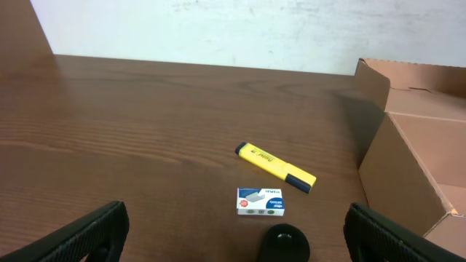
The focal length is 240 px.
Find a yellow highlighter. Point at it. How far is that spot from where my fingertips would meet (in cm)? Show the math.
Where the fingertips would meet: at (232, 215), depth: about 9.5 cm
Yellow highlighter: at (288, 173), depth: about 30.6 cm
Ahead = object depth - fingertip depth = 30.6 - 9.5 = 21.1 cm
Right of the fingertips: about 7.0 cm
Down from the fingertips: about 2.1 cm
Total distance = sqrt(ahead^2 + right^2 + down^2) = sqrt(21.1^2 + 7.0^2 + 2.1^2) = 22.3 cm
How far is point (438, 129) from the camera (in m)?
0.281
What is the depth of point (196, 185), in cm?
30.3
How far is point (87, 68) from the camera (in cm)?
57.2
